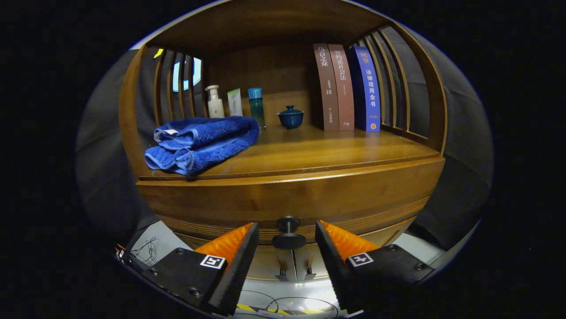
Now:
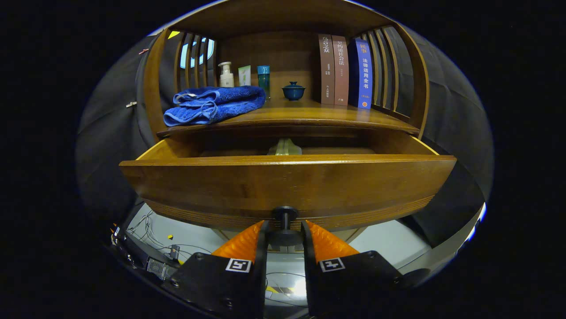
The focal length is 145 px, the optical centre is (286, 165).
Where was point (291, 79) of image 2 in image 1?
[287, 102]
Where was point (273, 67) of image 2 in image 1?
[267, 89]
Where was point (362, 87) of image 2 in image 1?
[369, 105]
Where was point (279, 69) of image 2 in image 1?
[273, 91]
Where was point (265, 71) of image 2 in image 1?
[257, 95]
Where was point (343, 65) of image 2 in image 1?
[345, 80]
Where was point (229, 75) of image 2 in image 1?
[218, 101]
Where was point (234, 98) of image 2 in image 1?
[217, 137]
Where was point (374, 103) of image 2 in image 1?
[383, 122]
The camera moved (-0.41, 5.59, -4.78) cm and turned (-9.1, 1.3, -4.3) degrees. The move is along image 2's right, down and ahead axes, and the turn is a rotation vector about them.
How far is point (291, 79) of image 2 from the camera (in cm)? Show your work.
Match in image 1: (287, 102)
Lens distortion: too large to triangulate
Depth by eye ≈ 43.9 cm
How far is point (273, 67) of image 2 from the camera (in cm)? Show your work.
Match in image 1: (267, 89)
Lens distortion: too large to triangulate
Depth by eye ≈ 40.9 cm
